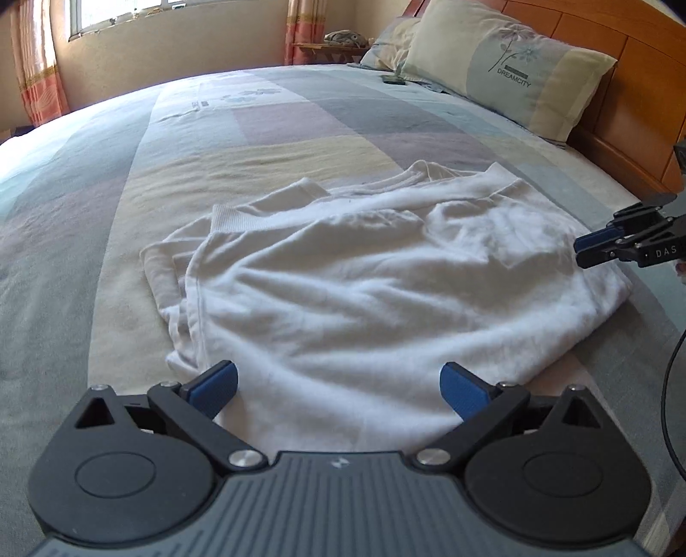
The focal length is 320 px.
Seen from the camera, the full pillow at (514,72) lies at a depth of 61.3 centimetres.
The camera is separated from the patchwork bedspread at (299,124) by 47.0 centimetres.
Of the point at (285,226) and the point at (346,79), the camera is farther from the point at (346,79).
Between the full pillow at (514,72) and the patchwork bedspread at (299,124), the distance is 63.3 centimetres.
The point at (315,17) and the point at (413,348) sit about 231.6 centimetres from each other.
